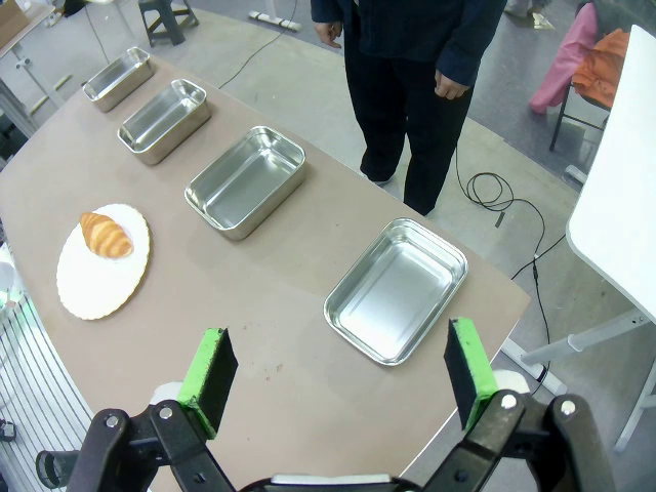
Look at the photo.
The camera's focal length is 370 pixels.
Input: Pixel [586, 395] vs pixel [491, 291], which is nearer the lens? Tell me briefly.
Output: Closer: pixel [491, 291]
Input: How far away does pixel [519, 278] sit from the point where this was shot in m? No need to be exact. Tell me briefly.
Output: Roughly 1.40 metres.
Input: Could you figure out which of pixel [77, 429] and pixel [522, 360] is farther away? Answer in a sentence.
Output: Pixel [522, 360] is further.
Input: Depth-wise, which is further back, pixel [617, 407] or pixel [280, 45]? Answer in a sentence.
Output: The more distant is pixel [280, 45].
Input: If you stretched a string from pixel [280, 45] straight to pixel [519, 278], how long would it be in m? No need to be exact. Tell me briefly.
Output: Estimated: 1.98 metres.
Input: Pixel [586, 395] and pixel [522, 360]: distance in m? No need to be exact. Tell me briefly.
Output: Just about 0.39 metres.
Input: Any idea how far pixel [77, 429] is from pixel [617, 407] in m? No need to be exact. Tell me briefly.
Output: 1.84 metres
